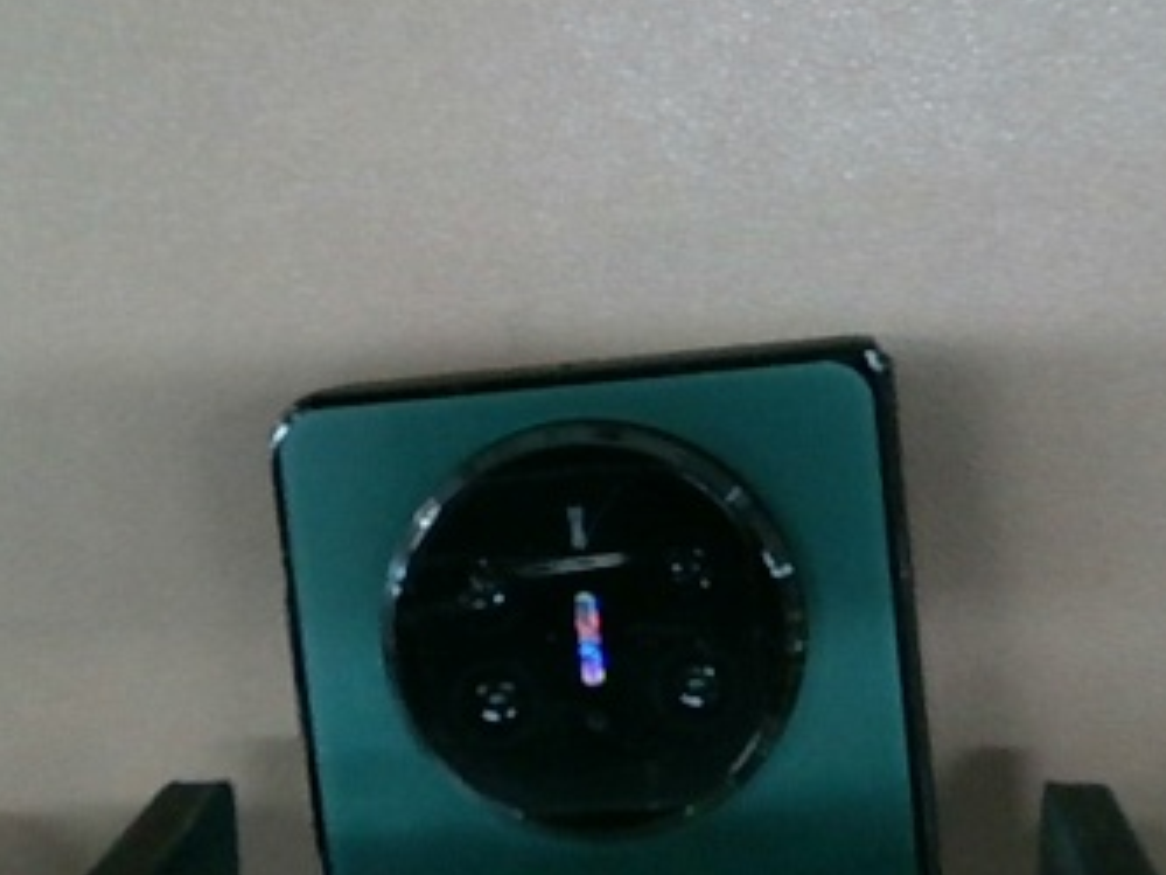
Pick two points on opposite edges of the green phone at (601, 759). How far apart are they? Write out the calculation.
Physical span ~ 6.9 cm
Edge pixels: (312, 787), (922, 729)
Span in pixels = sqrt((922 - 312)**2 + (787 - 729)**2) = 613 px
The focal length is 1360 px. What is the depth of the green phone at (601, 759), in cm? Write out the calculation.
Distance from the camera = focal length * physical span / span in pixels = 1360 * 6.9 / 613 = 15.3 cm
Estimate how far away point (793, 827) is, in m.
0.151
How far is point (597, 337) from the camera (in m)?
0.161
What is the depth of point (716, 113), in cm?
15.8
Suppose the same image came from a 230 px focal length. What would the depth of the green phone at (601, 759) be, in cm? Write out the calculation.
Distance from the camera = focal length * physical span / span in pixels = 230 * 6.9 / 613 = 2.6 cm
